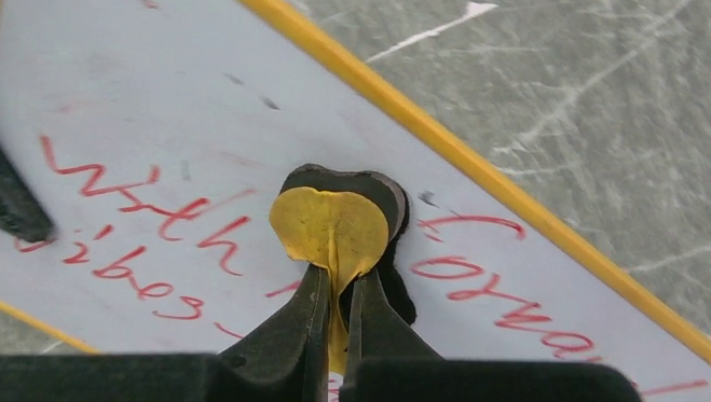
### Answer this for the image: the spot at pixel [669, 265] closer to the camera than the spot at pixel [447, 328]?
no

### Find the distance between the spot at pixel [126, 142] and the camera. I need it in millimetres.
The spot at pixel [126, 142] sits about 151mm away.

### what is distance between the spot at pixel [382, 233] and the spot at pixel [669, 265]
I need it in millimetres.
Straight line: 284mm.

### Give me the range from the camera to the spot at pixel [382, 233]. I need it in millimetres.
128mm from the camera.

### How far is the spot at pixel [447, 328] located from the spot at pixel [328, 296] in millimetres?
Roughly 78mm.

